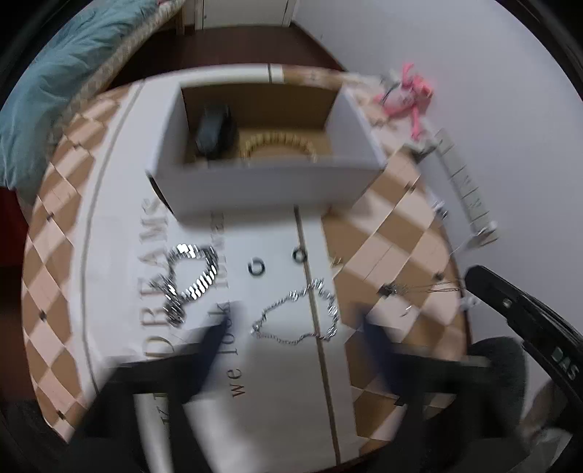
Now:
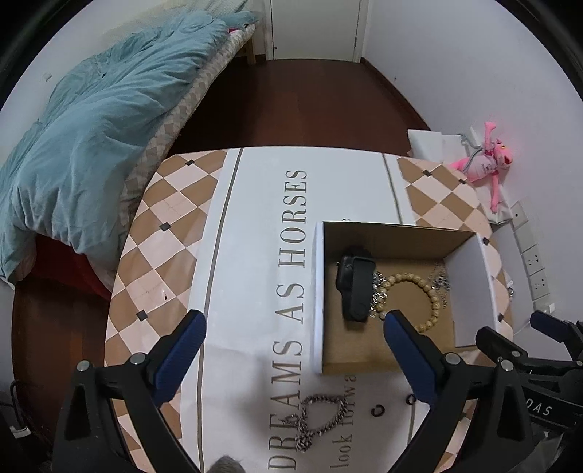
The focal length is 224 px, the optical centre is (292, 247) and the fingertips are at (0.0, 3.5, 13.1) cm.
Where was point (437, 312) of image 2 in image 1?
[314, 161]
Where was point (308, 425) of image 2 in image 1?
[177, 290]
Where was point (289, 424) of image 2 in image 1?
[158, 290]
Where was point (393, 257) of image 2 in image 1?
[263, 125]
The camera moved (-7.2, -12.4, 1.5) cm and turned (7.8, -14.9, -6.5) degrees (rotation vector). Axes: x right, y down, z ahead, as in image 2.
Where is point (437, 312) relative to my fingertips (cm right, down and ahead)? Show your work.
Same point in image 1: (314, 161)
Lens distortion: too large to triangulate
Depth by eye ≈ 20.6 cm
Right of the camera ≈ 16.3 cm
Down from the camera ≈ 7.4 cm
From the fingertips = (right, down, depth) − fingertips = (16.3, 7.4, 20.6) − (0.0, 3.5, 13.1) = (16.3, 3.9, 7.5) cm
Between the fingers? no
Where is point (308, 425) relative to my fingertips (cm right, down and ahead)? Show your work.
Same point in image 1: (177, 290)
Lens distortion: too large to triangulate
Depth by eye ≈ 16.7 cm
Right of the camera ≈ 1.5 cm
Down from the camera ≈ 17.6 cm
From the fingertips = (right, down, depth) − fingertips = (1.5, 17.6, 16.7) − (0.0, 3.5, 13.1) = (1.5, 14.1, 3.6) cm
Between the fingers? no
